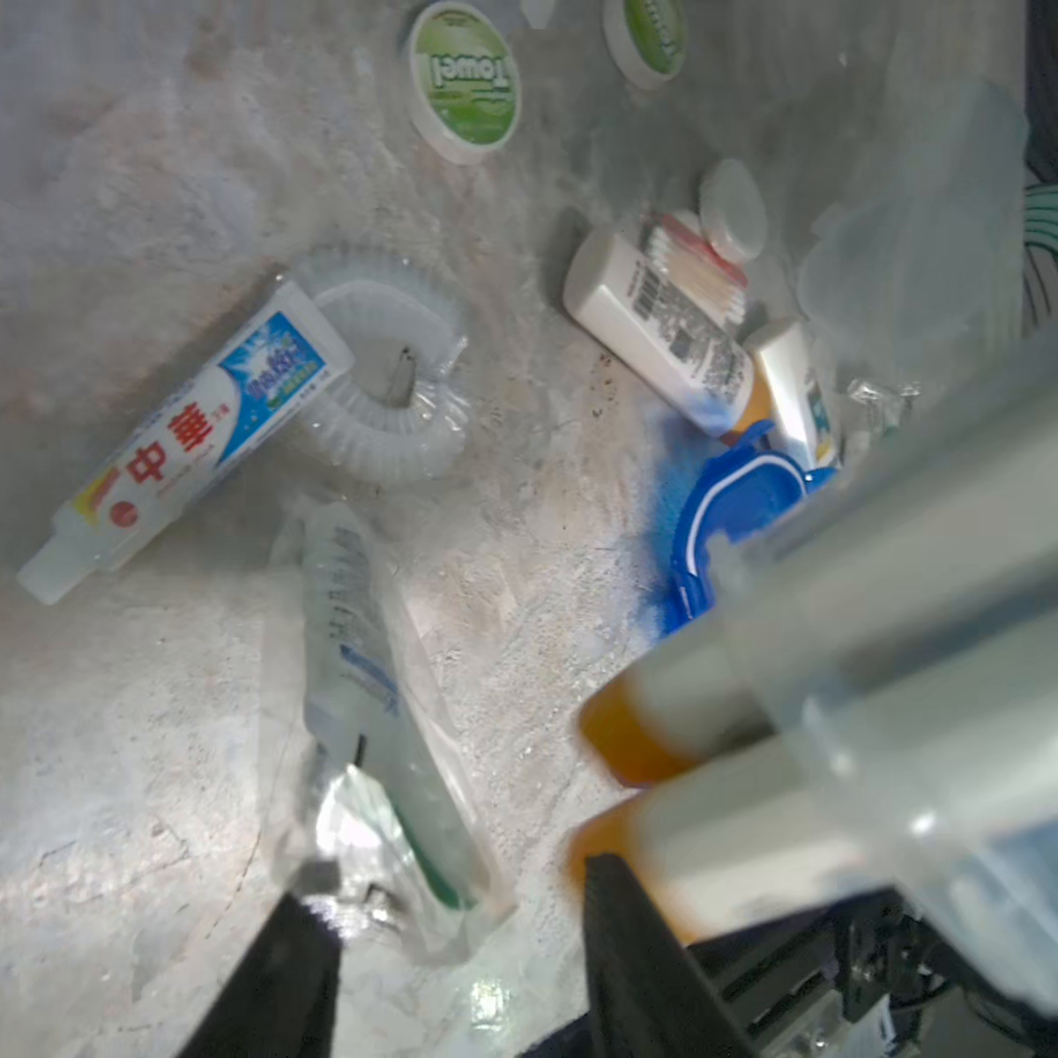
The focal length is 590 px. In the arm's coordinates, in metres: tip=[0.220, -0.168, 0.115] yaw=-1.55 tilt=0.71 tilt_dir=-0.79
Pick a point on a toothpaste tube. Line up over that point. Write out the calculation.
Toothpaste tube: at (286, 354)
Where the gripper would land: (276, 709)
Error right in the picture ~ 0.002 m
Error up in the picture ~ 0.104 m
Picture right, in the arm's axes = (cos(yaw), sin(yaw)) = (cos(-1.55), sin(-1.55)) = (0.021, -1.000)
Picture up, in the arm's axes = (-sin(yaw), cos(yaw)) = (1.000, 0.021)
Move = error right * picture right + error up * picture up = 0.002 * (0.021, -1.000) + 0.104 * (1.000, 0.021) = (0.104, 0.000) m
Target = tip + move = (0.220, -0.168) + (0.104, 0.000) = (0.324, -0.168) m
Length of the move = sqrt(0.104**2 + 0.000**2) = 0.104 m
Lined up already (within 0.02 m)? 0.104 >= 0.02, so no
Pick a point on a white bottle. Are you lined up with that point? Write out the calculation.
White bottle: at (626, 302)
Where the gripper would land: (276, 709)
Error right in the picture ~ 0.129 m
Error up in the picture ~ 0.136 m
Picture right, in the arm's axes = (cos(yaw), sin(yaw)) = (cos(-1.55), sin(-1.55)) = (0.021, -1.000)
Picture up, in the arm's axes = (-sin(yaw), cos(yaw)) = (1.000, 0.021)
Move = error right * picture right + error up * picture up = 0.129 * (0.021, -1.000) + 0.136 * (1.000, 0.021) = (0.139, -0.126) m
Target = tip + move = (0.220, -0.168) + (0.139, -0.126) = (0.359, -0.294) m
Length of the move = sqrt(0.139**2 + (-0.126)**2) = 0.188 m
Lined up (within 0.02 m)? 0.188 >= 0.02, so no
